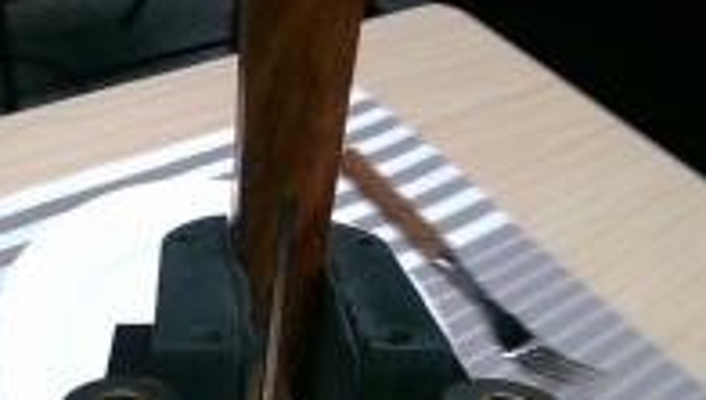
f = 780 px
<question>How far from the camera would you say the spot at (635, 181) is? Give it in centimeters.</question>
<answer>57.1 cm</answer>
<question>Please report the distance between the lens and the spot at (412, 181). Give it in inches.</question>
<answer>20.1 in</answer>
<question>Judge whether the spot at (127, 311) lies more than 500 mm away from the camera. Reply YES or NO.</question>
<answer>NO</answer>
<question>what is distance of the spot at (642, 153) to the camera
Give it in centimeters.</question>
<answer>60.0 cm</answer>
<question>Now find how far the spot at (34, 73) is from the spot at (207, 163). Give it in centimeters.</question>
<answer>112.4 cm</answer>
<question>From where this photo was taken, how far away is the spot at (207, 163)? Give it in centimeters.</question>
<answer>47.9 cm</answer>
